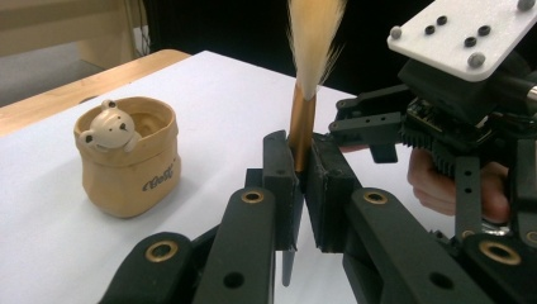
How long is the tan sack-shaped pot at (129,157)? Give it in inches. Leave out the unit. 4.1
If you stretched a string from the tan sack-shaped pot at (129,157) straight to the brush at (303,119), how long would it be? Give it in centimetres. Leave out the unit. 16.1
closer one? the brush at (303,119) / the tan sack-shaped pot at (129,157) brush
